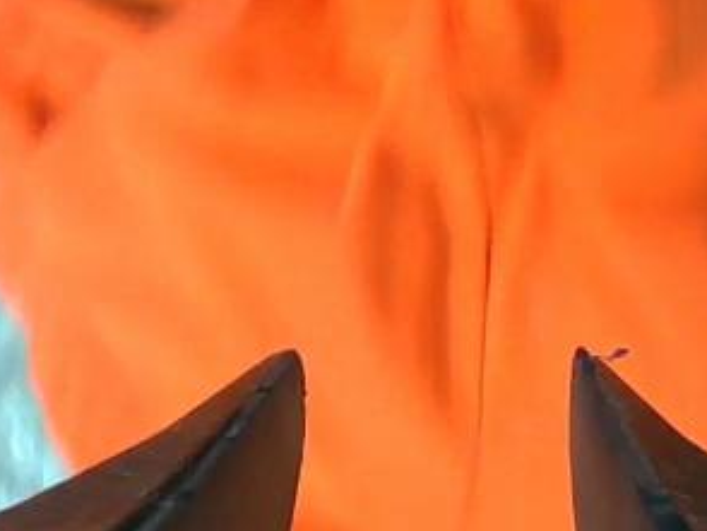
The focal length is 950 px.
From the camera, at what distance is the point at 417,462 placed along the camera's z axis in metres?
0.231

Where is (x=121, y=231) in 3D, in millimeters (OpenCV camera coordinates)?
(-63, -9, 269)

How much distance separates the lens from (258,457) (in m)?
0.119

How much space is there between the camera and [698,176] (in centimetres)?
16.1

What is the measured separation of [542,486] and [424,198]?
71 millimetres

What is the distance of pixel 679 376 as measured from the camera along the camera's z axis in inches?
7.06

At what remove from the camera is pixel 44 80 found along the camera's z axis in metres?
0.269

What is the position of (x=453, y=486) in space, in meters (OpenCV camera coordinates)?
(0.024, 0.053, 0.227)

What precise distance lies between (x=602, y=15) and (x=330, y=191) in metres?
0.078

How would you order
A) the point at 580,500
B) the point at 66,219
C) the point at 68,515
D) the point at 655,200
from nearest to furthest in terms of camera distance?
1. the point at 68,515
2. the point at 580,500
3. the point at 655,200
4. the point at 66,219

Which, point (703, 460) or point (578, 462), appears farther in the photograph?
point (578, 462)

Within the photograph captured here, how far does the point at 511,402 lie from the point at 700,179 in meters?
0.071

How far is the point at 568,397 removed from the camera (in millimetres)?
200

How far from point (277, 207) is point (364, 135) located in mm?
34

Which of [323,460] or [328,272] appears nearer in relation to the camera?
[328,272]

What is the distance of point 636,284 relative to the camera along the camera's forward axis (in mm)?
178

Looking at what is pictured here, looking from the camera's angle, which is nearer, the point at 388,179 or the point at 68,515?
the point at 68,515

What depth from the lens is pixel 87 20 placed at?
25.0 centimetres

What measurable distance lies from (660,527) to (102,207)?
0.710ft

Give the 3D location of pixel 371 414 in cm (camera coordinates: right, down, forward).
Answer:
(0.5, 3.7, 23.3)

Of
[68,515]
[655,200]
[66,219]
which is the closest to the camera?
[68,515]

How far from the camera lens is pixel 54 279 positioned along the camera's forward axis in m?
0.300
